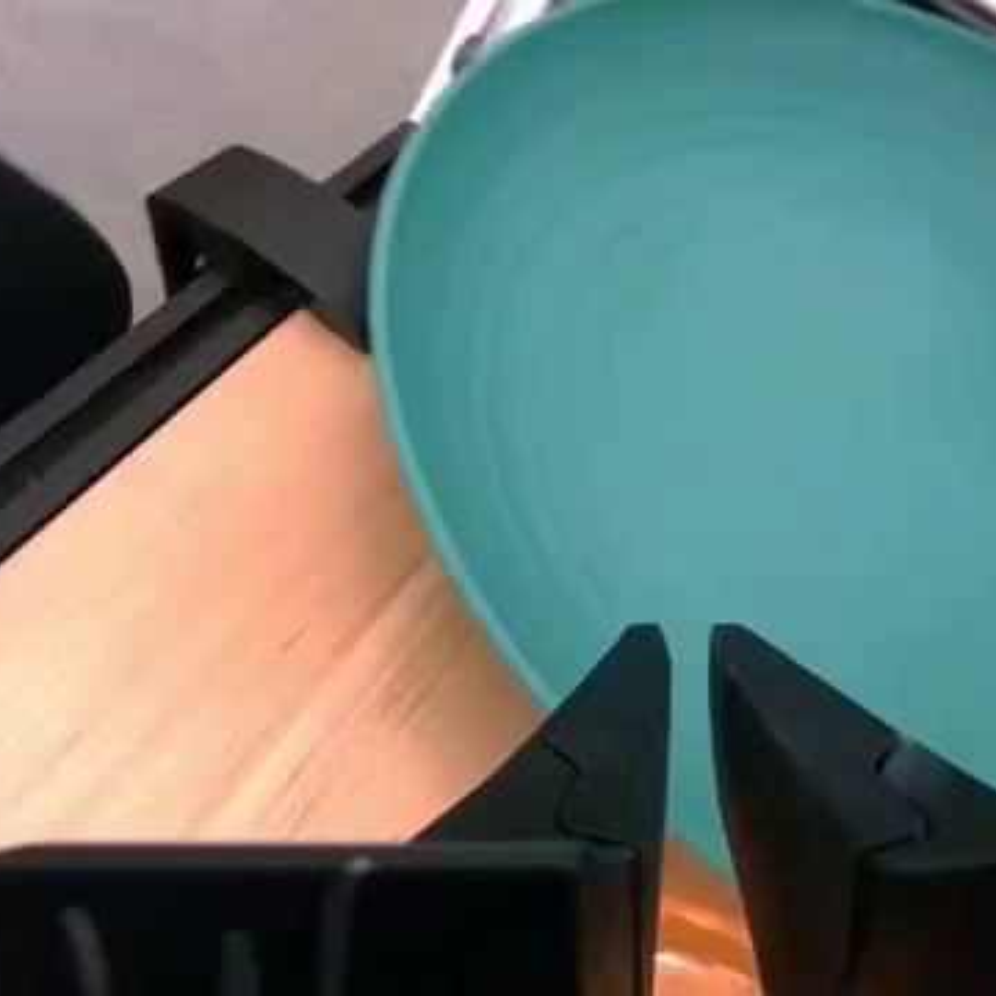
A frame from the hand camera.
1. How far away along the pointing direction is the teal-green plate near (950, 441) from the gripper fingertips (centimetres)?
Approximately 11.5 cm.
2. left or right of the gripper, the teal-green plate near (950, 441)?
Hmm, right.
